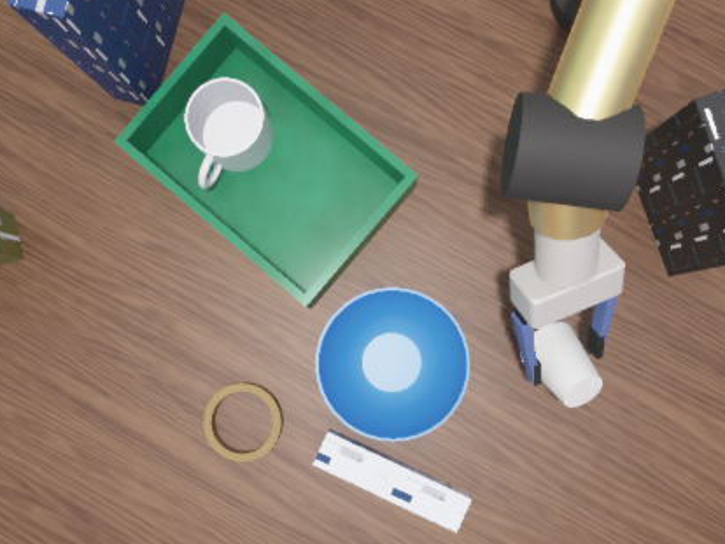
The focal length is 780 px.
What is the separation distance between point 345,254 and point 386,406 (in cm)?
19.7

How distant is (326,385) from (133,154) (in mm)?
354

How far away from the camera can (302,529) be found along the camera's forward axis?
94.5 centimetres

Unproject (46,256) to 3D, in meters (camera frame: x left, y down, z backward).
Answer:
(0.404, -0.020, -0.980)

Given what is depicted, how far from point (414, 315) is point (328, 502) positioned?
25.5cm

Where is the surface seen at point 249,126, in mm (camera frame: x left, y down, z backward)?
(143, -182, -980)

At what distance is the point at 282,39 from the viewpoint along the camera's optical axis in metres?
0.996

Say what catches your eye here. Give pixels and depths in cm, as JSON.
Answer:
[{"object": "mug", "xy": [228, 128], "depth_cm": 98.1}]

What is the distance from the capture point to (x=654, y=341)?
0.954 meters

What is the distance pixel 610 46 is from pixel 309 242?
0.460m

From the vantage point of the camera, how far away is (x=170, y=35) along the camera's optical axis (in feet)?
3.226

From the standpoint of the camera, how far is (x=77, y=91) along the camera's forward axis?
0.997 metres

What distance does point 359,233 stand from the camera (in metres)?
0.898

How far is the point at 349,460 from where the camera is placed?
914 millimetres

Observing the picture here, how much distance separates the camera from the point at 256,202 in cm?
97.7
